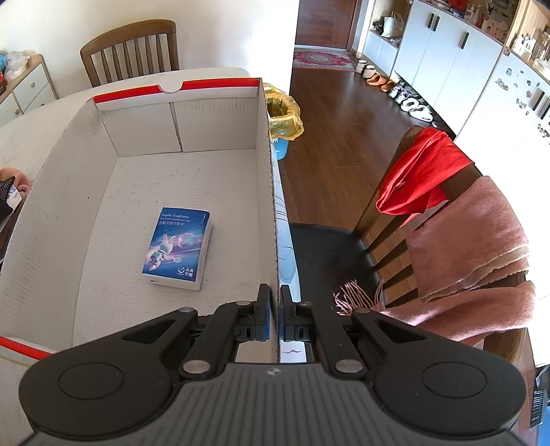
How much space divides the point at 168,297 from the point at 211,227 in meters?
0.085

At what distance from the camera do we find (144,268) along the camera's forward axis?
21.0 centimetres

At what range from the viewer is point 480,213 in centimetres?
25.6

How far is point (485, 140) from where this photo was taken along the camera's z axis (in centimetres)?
106.9

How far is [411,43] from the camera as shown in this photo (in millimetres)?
1455

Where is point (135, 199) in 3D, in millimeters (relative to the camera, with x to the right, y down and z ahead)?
(-171, -31, 282)

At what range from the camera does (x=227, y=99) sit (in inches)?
10.28

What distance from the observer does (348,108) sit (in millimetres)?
1680

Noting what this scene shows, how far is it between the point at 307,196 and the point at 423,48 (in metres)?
1.522

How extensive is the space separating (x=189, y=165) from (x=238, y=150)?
67 millimetres

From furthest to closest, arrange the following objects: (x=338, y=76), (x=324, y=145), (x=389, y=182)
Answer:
(x=338, y=76) → (x=324, y=145) → (x=389, y=182)

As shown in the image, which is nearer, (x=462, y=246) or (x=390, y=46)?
(x=462, y=246)

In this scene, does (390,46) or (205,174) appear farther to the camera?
(390,46)

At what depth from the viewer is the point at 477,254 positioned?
9.80 inches

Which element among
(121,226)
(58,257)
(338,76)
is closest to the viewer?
(58,257)

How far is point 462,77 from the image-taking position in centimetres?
109.9

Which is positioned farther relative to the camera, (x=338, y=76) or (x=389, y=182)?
(x=338, y=76)

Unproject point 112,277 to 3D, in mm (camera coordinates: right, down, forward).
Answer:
(-171, 55, 226)

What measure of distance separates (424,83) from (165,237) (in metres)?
2.059

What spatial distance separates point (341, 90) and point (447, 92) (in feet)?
2.773

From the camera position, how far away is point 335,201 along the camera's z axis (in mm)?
1219

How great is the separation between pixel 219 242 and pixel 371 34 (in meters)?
2.705

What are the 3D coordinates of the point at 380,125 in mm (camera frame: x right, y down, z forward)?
(730, -685, 1593)
